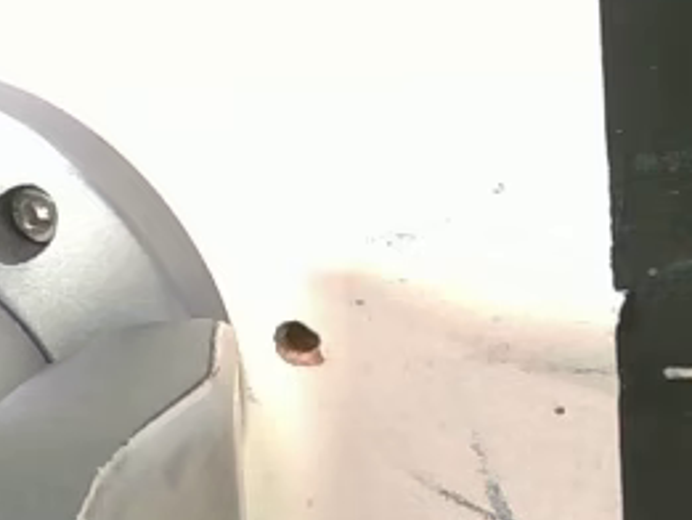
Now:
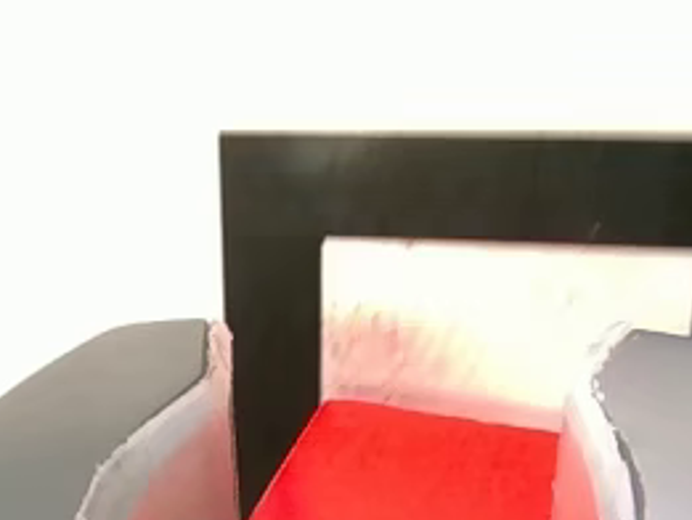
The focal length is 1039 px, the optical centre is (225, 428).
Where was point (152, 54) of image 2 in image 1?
out of view
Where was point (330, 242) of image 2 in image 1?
out of view
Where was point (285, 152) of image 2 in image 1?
out of view
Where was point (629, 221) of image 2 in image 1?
out of view
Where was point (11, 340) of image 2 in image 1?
out of view
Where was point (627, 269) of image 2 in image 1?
out of view
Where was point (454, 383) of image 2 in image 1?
out of view
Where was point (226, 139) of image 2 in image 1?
out of view
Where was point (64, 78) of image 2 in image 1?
out of view
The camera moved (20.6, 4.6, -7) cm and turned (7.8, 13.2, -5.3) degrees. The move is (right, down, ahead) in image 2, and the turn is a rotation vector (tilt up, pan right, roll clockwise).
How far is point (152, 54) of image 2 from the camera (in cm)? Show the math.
Match in image 1: out of view, so can't triangulate
Estimated depth: about 17.3 cm
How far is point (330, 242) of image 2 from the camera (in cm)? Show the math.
Match in image 1: out of view, so can't triangulate
Estimated depth: about 17.8 cm
